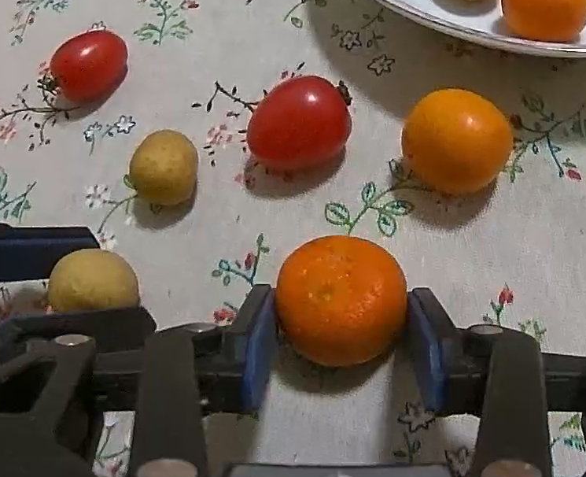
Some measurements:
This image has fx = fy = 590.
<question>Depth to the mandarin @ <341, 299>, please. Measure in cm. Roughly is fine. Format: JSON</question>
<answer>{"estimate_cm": 14}</answer>
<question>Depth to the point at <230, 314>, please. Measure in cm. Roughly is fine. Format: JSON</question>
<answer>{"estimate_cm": 19}</answer>
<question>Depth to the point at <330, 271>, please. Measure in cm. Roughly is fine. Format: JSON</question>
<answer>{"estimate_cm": 14}</answer>
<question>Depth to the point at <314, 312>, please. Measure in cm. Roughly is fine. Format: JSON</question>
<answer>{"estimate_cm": 14}</answer>
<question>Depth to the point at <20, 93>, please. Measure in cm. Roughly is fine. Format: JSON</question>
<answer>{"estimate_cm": 25}</answer>
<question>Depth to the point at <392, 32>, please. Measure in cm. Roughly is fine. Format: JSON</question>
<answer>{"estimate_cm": 22}</answer>
